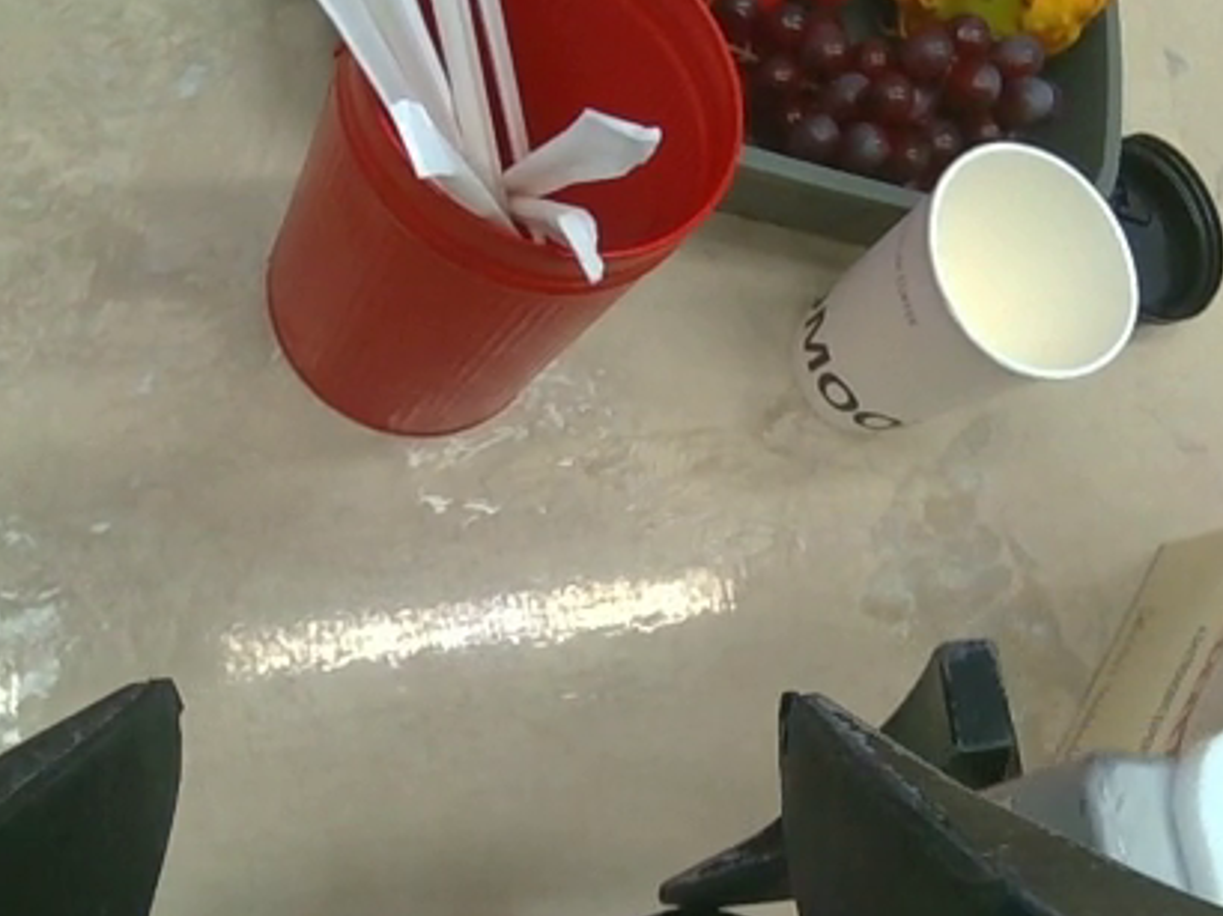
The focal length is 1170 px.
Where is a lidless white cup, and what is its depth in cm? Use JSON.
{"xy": [1000, 287], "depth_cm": 42.1}
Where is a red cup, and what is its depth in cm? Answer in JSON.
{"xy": [416, 311], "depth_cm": 33.0}
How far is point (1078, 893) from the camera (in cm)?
8.3
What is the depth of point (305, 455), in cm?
40.9
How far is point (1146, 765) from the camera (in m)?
0.137
